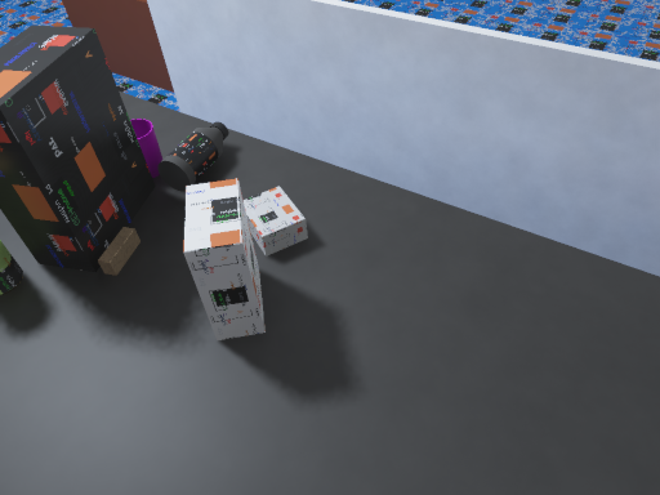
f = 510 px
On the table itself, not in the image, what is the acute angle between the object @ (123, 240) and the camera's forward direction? About 18°
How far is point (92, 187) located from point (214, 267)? About 25.4 cm
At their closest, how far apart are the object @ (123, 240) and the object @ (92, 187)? About 1.3 cm
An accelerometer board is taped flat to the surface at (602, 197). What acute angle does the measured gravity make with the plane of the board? About 0°
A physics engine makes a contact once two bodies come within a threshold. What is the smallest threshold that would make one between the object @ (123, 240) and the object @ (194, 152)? About 11.1 cm
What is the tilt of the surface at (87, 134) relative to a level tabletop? About 90°
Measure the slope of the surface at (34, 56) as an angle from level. About 0°
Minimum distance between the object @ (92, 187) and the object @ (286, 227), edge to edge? About 16.2 cm
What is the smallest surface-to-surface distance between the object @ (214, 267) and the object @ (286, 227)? About 2.3 cm
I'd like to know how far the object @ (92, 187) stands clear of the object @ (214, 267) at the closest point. About 16.1 cm
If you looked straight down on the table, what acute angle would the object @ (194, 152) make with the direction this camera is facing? About 27°
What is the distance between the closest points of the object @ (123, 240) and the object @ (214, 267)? About 12.9 cm
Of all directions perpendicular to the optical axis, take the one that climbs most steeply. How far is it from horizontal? About 43°
